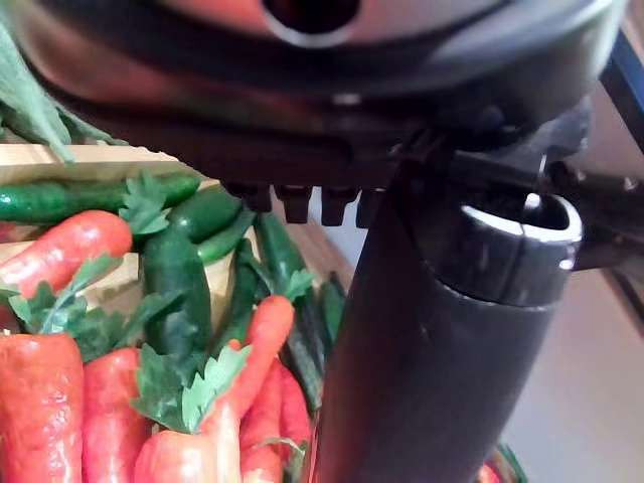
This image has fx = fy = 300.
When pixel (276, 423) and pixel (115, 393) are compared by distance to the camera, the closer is pixel (115, 393).
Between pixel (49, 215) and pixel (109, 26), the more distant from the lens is pixel (49, 215).
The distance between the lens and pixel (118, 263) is 10.0 inches.
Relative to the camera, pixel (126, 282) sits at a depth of 11.2 inches.
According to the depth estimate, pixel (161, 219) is 12.3 inches from the camera.
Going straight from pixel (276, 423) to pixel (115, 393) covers 5.5 inches.
